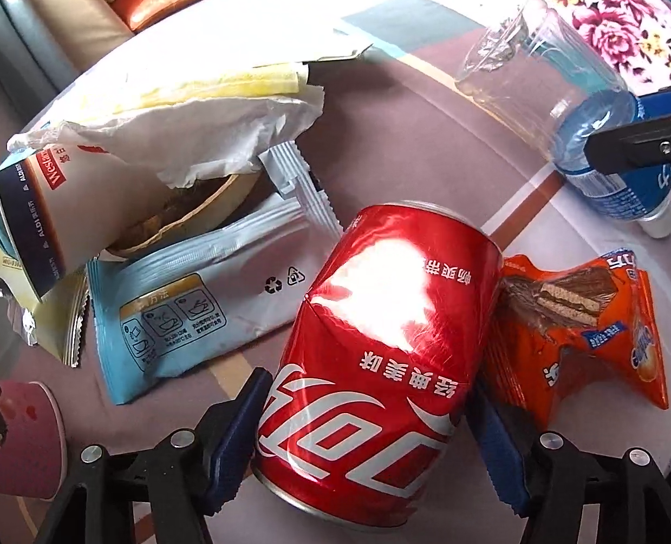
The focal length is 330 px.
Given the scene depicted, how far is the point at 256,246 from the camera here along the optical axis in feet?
0.371

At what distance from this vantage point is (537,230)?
0.145m

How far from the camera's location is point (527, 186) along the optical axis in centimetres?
15.6

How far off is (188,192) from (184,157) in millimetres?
14

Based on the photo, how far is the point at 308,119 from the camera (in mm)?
136

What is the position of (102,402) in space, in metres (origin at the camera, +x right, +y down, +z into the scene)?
(-0.119, 0.062, 0.127)

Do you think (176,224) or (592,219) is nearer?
(176,224)

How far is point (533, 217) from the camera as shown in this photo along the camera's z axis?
0.148 metres

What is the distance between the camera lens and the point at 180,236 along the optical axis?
0.110m

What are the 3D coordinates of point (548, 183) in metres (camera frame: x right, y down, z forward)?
(0.119, -0.053, 0.156)

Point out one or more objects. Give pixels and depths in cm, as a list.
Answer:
- dented red Coca-Cola can (374, 350): 8.5 cm

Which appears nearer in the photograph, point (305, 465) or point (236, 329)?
point (305, 465)

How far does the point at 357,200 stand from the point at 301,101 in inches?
2.14

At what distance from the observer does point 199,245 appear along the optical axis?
0.109m

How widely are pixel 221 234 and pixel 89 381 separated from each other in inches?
4.51

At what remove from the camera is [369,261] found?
97mm

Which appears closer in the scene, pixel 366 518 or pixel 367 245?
pixel 366 518

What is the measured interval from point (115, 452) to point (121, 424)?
0.60 inches
